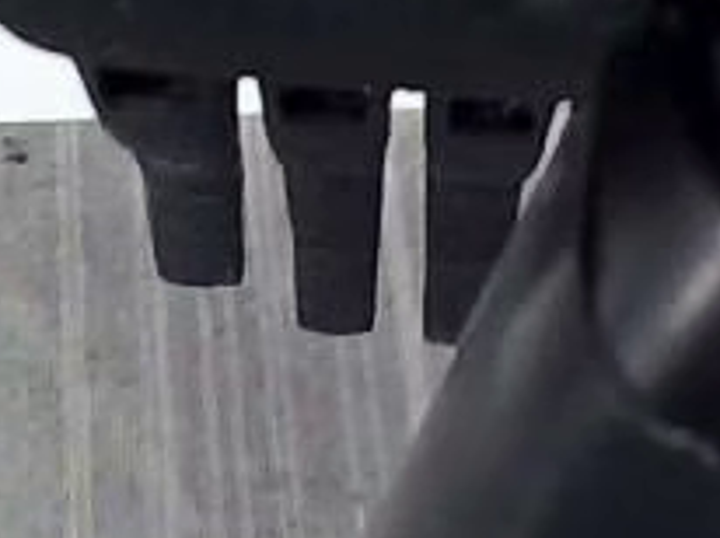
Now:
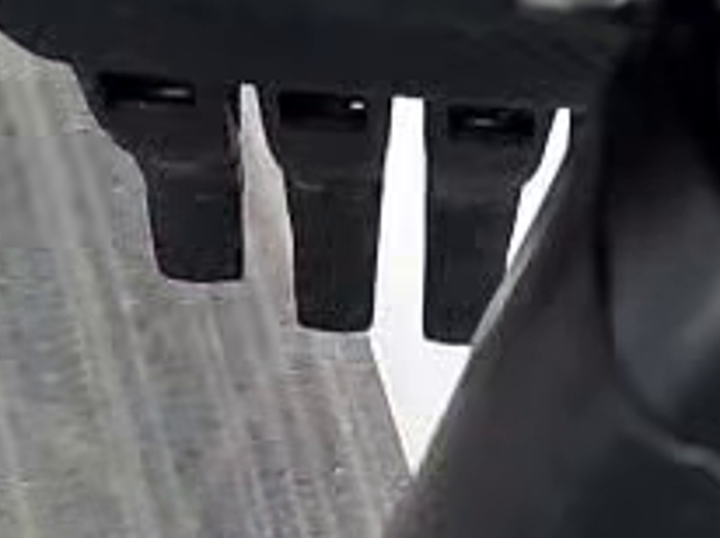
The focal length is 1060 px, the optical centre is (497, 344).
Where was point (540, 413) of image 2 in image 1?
on the gripper
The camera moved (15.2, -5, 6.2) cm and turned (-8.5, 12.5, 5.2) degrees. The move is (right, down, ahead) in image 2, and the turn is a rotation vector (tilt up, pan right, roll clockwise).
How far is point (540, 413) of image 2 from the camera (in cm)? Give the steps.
Same point in image 1: it moves with the camera, so can't triangulate
Depth ~ 5.6 cm
